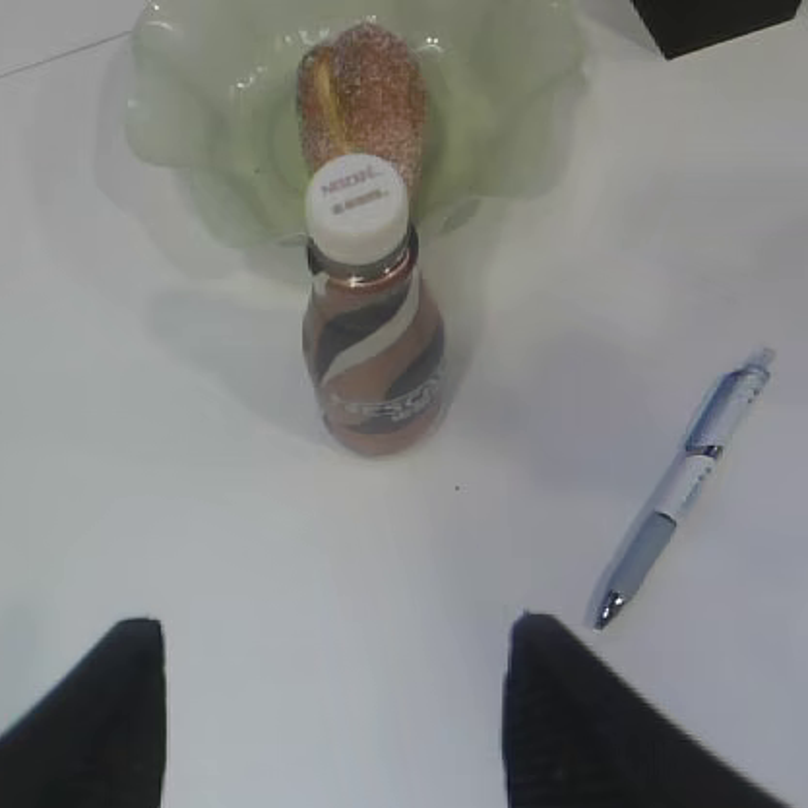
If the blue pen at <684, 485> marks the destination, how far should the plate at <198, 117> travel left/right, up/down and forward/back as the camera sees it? right: 216 millimetres / down: 183 millimetres / back: 82 millimetres
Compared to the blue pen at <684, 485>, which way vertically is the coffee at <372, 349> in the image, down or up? up
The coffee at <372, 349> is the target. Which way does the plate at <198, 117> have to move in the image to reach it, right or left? right
